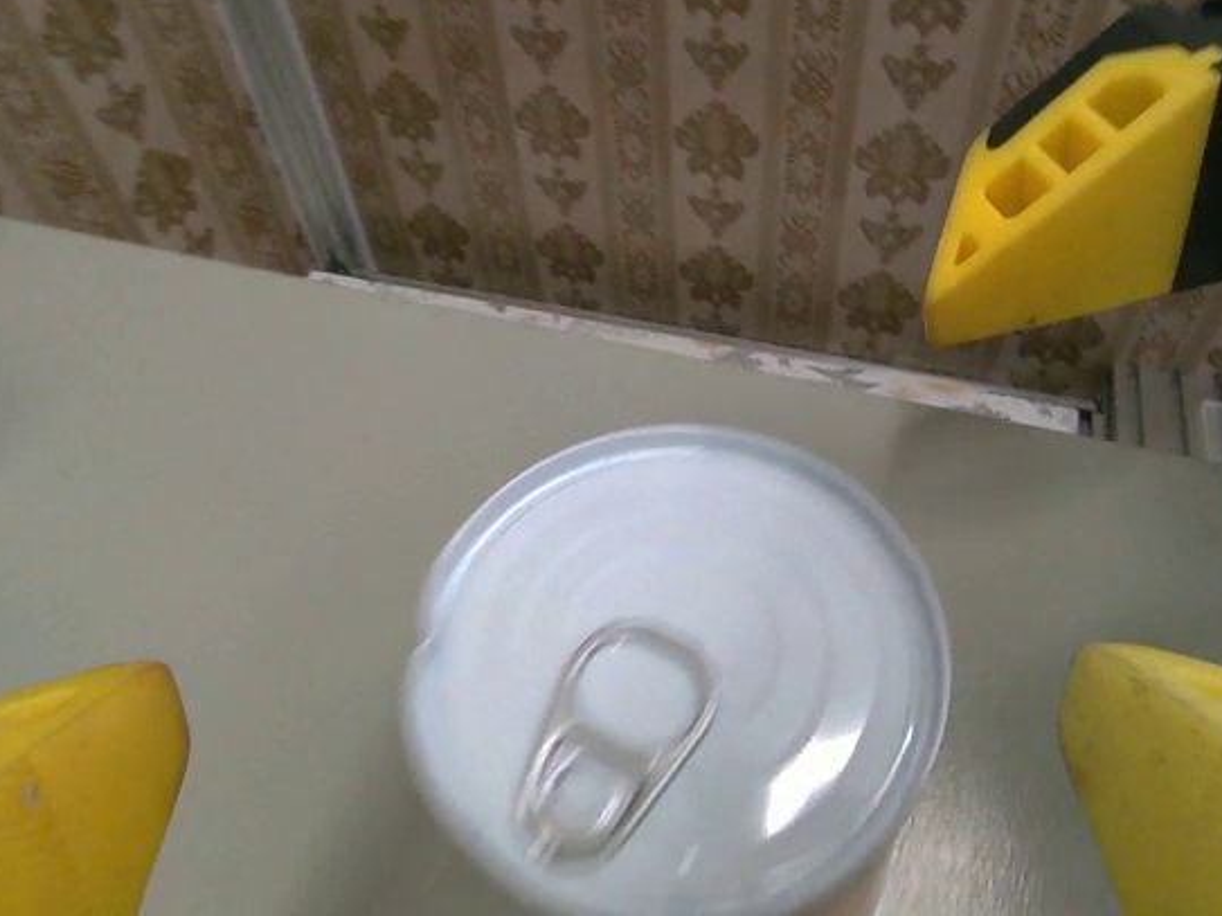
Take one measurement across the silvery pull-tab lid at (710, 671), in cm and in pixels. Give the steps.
Real span ≈ 7.5 cm
Opposite edges: (408, 671), (948, 671)
Span in pixels = 948 - 408 = 540 px
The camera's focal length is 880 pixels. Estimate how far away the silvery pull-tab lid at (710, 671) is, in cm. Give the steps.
Depth = focal length × real span / span in pixels = 880 × 7.5 / 540 = 12.2 cm
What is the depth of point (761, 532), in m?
0.14
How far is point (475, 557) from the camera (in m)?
0.14
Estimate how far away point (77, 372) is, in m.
0.27
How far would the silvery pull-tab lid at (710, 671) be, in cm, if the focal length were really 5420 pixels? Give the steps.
Depth = focal length × real span / span in pixels = 5420 × 7.5 / 540 = 75.3 cm
